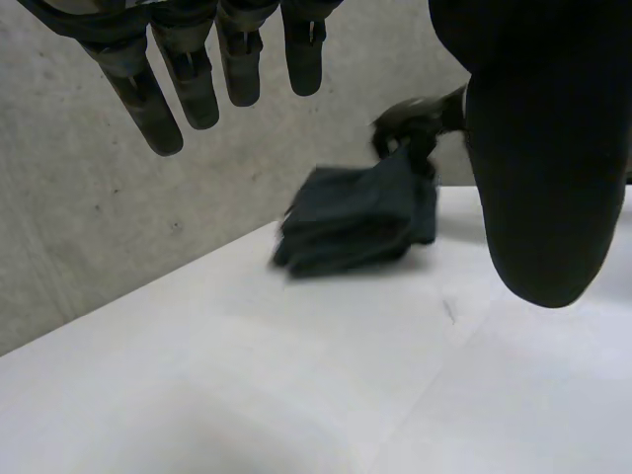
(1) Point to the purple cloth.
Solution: Not visible
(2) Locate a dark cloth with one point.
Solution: (x=355, y=216)
